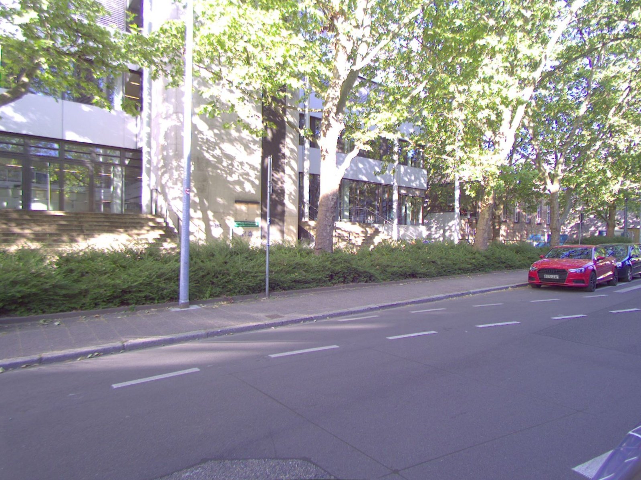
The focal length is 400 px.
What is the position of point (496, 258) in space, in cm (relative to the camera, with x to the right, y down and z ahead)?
(730, 74, 1647)

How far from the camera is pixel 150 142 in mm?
16341

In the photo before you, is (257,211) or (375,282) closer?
(375,282)

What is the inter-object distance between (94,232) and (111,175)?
753 centimetres

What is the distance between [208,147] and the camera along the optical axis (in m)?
16.9

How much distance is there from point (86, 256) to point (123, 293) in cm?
131

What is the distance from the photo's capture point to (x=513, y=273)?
1594 cm

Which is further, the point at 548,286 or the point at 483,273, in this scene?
the point at 483,273

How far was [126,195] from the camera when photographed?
2132cm

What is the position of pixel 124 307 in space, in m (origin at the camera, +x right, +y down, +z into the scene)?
(-3.66, 1.21, 7.47)

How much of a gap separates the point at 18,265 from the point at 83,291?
3.63 ft

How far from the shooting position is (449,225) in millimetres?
43112

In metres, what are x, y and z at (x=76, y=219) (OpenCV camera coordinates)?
(-8.55, -0.70, 13.98)

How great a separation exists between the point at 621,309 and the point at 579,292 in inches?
115

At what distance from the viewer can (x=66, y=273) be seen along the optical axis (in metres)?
8.01

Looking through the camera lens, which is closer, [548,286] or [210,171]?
[548,286]

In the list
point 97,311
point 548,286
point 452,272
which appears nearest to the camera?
point 97,311

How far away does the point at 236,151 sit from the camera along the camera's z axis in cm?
1767

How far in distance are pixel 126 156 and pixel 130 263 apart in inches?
604

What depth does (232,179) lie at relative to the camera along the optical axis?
17621 mm

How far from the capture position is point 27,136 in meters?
17.0

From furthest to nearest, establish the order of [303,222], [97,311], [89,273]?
[303,222] → [89,273] → [97,311]

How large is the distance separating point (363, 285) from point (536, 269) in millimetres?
5856
